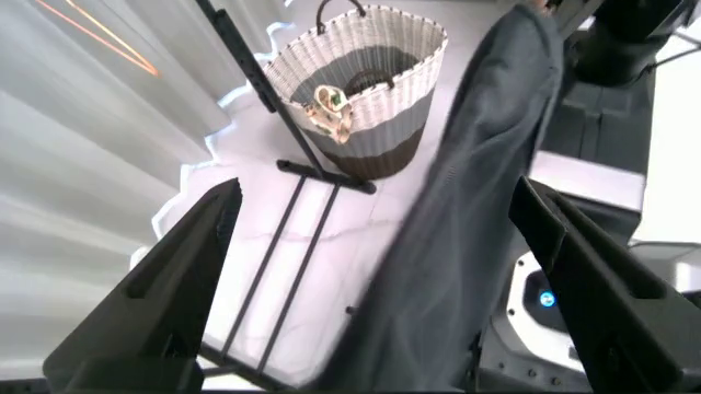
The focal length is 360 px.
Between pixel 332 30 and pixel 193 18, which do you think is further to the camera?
pixel 193 18

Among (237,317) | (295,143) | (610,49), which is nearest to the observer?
(610,49)

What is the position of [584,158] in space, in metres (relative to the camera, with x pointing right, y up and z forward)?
(0.305, 0.054, 0.452)

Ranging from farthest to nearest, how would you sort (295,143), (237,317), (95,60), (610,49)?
(295,143) → (237,317) → (95,60) → (610,49)

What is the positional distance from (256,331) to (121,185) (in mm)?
686

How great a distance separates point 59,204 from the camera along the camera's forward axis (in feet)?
3.425

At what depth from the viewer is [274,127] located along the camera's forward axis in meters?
1.472

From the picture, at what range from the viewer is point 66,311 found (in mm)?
1184

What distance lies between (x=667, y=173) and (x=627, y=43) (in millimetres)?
863

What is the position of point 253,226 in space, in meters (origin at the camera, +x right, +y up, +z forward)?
(-0.349, -0.096, 1.324)

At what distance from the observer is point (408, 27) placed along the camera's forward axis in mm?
1005

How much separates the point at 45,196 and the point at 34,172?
2.98 inches

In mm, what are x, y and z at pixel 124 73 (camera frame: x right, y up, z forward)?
(-685, 390, 1080)

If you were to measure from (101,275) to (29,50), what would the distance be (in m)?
0.734

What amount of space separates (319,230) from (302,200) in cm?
13.7

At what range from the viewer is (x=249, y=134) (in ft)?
4.879

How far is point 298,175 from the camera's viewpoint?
1370mm

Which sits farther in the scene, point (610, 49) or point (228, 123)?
point (228, 123)

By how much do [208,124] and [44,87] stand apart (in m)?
0.583

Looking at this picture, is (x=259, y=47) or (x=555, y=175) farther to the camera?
(x=259, y=47)

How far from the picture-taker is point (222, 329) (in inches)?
47.10

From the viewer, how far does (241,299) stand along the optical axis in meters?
1.224

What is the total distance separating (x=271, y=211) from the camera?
1.331 metres
